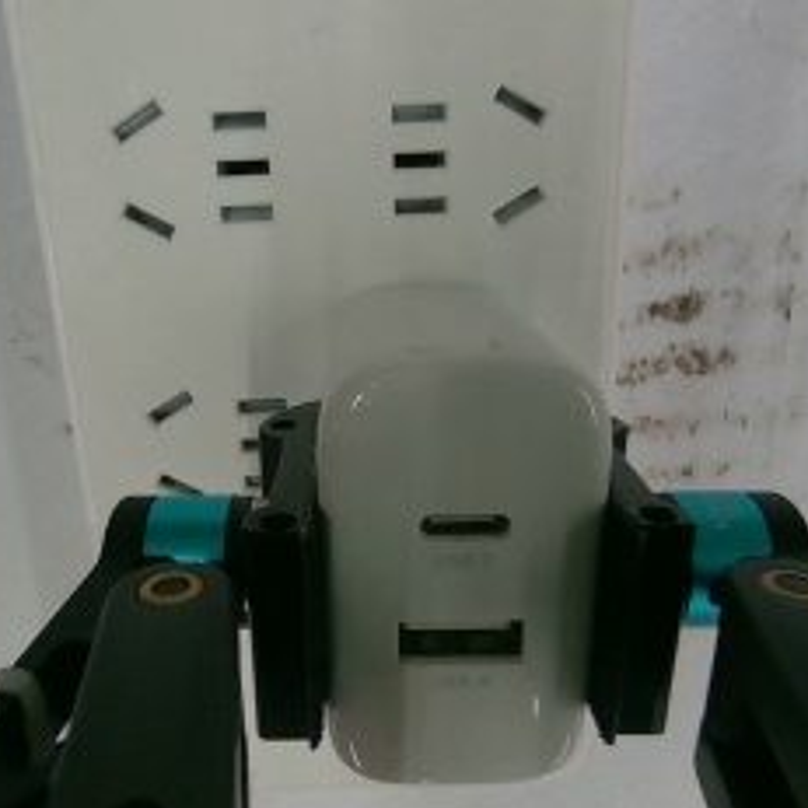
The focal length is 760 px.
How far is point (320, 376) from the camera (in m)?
0.118
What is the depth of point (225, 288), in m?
0.114
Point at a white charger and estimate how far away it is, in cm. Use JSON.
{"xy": [463, 445], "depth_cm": 8.0}
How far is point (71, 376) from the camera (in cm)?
11.8
